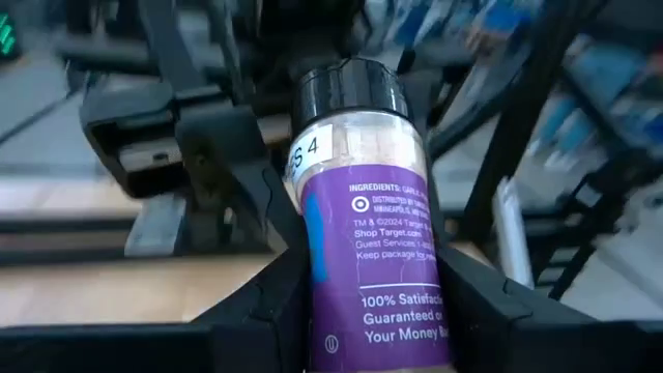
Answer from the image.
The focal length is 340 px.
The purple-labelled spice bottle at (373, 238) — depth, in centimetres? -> Approximately 7.8 cm
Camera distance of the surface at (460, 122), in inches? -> Approximately 15.3 in
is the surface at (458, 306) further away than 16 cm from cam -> No
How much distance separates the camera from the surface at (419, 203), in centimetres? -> Approximately 8.8 cm
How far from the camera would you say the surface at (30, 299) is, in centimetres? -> Approximately 30.5 cm
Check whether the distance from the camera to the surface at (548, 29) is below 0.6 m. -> Yes
